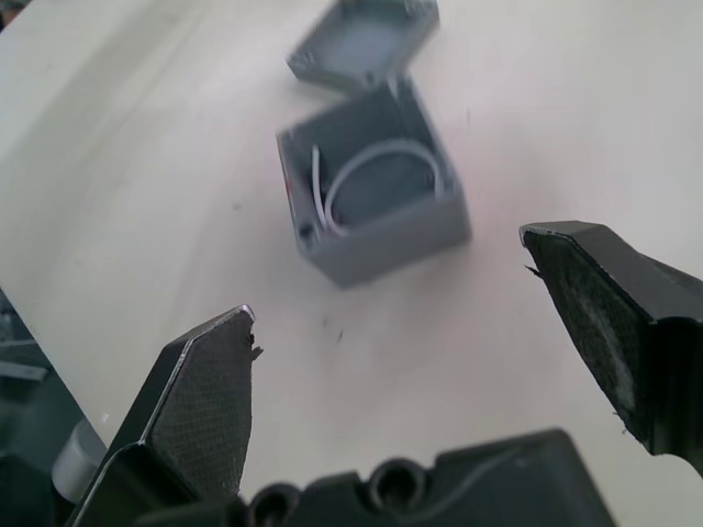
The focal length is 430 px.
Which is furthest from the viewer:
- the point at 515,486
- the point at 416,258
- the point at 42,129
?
the point at 42,129

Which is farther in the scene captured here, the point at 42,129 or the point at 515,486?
the point at 42,129

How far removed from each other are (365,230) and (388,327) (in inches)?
1.87

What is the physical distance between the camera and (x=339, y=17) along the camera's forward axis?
0.980 ft

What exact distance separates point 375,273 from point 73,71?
326mm

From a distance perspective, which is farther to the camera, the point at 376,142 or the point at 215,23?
the point at 215,23

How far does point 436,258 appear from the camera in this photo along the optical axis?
0.200m

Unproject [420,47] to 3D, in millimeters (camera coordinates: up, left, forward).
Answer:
(138, -44, 275)

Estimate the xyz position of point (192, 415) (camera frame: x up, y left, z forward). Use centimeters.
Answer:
(-2.7, 2.7, 7.4)

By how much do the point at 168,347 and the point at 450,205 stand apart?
12.3cm

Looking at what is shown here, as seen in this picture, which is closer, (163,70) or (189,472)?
(189,472)

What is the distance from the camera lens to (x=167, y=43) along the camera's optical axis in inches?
13.55

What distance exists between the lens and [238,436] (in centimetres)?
8.5

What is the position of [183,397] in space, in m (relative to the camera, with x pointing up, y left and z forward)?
(-0.023, 0.028, 0.073)

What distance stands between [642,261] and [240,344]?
0.259ft

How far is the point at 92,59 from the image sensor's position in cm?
35.3

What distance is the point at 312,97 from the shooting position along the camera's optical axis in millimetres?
272

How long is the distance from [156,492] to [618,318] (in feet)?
0.253

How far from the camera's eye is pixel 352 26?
0.963ft

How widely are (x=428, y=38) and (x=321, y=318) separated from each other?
20.0 cm

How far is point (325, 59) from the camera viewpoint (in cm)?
27.9

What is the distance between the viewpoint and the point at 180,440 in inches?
2.73

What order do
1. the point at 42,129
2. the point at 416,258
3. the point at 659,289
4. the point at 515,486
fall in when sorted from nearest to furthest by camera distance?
1. the point at 515,486
2. the point at 659,289
3. the point at 416,258
4. the point at 42,129
